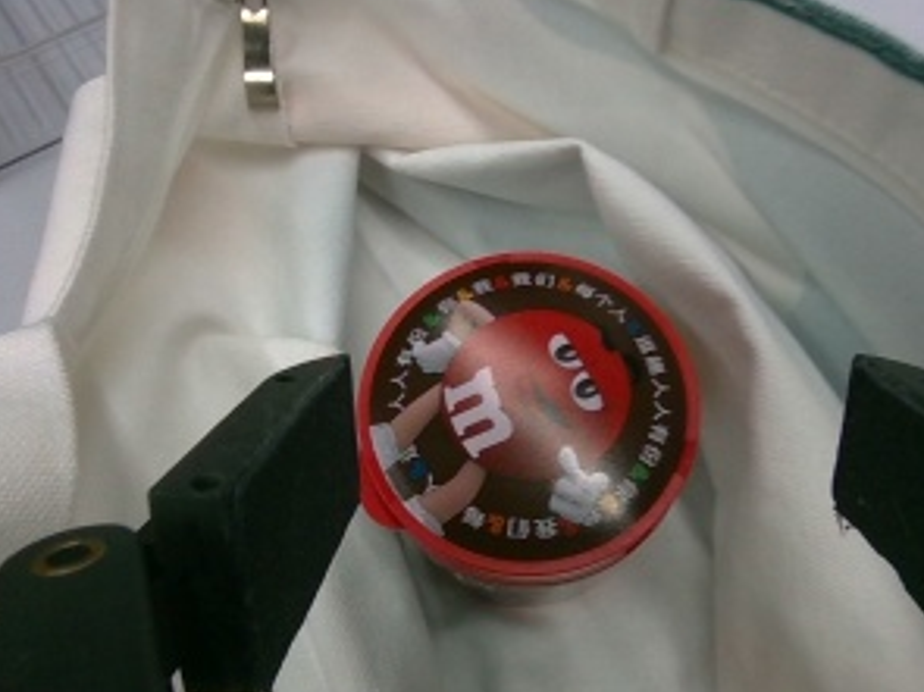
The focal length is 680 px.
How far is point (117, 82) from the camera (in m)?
0.146
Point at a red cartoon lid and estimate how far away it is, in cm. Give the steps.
Pixel: (530, 392)
Endpoints: (527, 255), (527, 583)
Span in the image = 583 - 255 = 328 px
Actual span ≈ 6.3 cm
Distance = focal length * actual span / span in the image = 680 * 6.3 / 328 = 13.1 cm
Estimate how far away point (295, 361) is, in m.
0.159
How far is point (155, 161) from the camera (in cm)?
16.3
